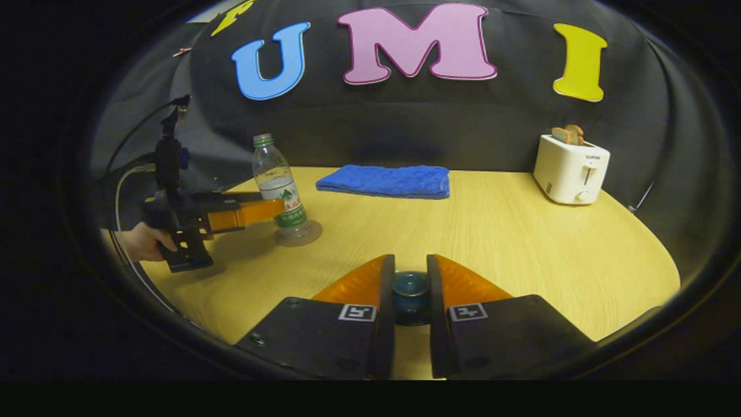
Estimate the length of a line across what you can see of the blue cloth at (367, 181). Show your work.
Real size ≈ 33.8 cm
Edges: (318, 181), (448, 182)
Apparent size = √((448 − 318)² + (182 − 181)²) = 130 px
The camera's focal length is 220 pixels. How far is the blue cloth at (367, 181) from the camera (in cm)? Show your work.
Depth = focal length × real size / apparent size = 220 × 33.8 / 130 = 57.2 cm
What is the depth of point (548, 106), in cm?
45.7
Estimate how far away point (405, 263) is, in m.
0.311
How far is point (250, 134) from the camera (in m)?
0.628
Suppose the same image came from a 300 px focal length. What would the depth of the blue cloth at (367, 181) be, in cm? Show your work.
Depth = focal length × real size / apparent size = 300 × 33.8 / 130 = 78.0 cm
